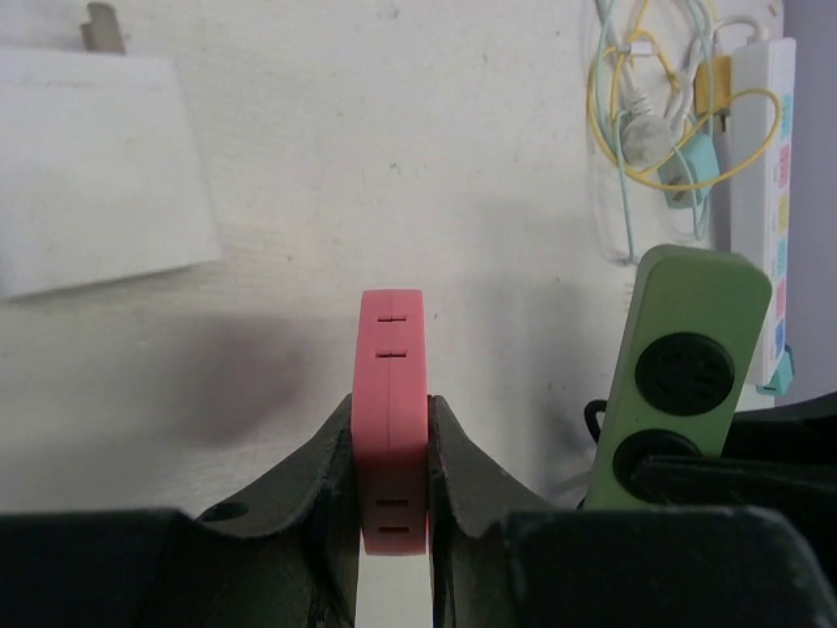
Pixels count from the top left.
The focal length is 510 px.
Q1. Tell me the width of the pink plug in the real world. I need it in millimeters. Just the number.
A1. 16

Q2. What's the distance to the white adapter from the camera position? I need it in millimeters. Just the number.
A2. 123

Q3. What is the longest dimension of the pink plug? I need it in millimeters. Just the number.
A3. 66

